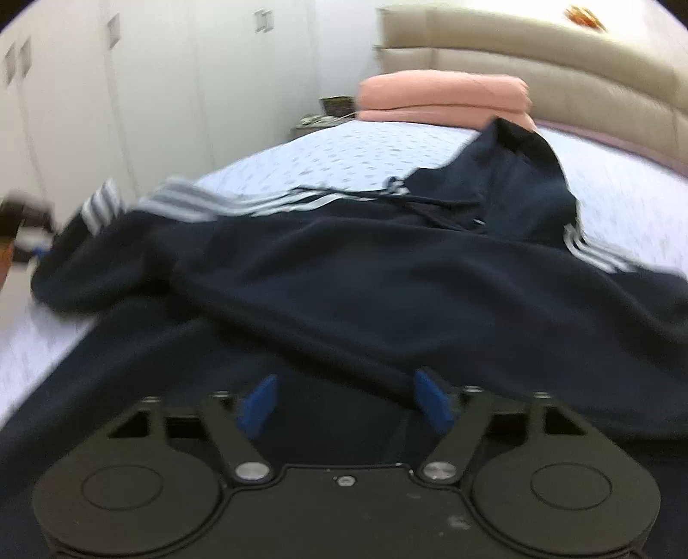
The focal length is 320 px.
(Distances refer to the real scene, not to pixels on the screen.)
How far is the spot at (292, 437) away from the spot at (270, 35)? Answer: 78.1 in
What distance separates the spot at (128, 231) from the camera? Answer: Close to 10.3 in.
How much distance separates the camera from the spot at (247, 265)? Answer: 8.6 in, roughly.
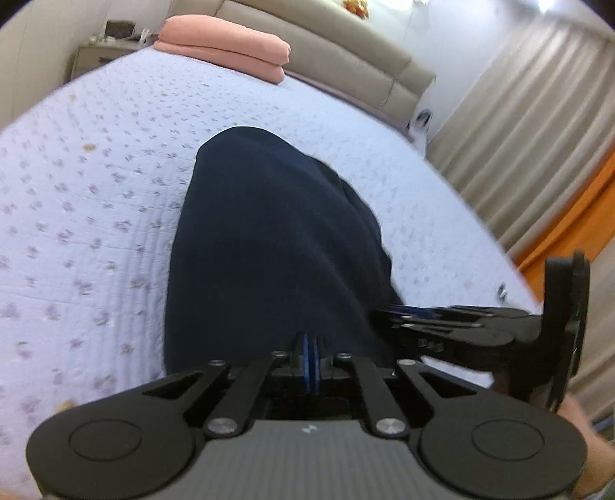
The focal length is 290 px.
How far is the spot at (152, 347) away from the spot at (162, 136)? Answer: 14.0 in
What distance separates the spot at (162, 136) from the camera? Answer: Close to 14.9 in.
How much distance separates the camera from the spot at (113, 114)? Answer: 14.0 in, roughly.
